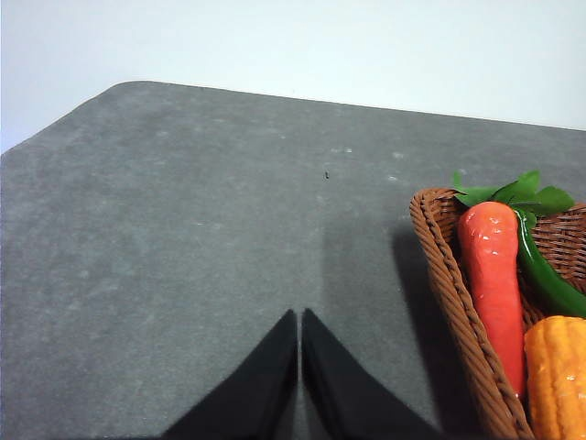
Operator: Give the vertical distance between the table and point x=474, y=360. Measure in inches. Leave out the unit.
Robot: 2.5
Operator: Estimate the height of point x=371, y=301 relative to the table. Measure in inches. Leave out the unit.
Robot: 0.0
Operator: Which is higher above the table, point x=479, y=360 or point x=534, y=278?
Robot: point x=479, y=360
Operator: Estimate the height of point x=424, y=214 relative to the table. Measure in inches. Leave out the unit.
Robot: 2.6
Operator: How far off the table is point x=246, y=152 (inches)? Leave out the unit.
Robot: 0.0
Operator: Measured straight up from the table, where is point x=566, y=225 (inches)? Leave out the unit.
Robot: 2.0
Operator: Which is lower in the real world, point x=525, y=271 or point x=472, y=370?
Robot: point x=525, y=271
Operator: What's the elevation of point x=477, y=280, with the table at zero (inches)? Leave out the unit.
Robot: 1.8
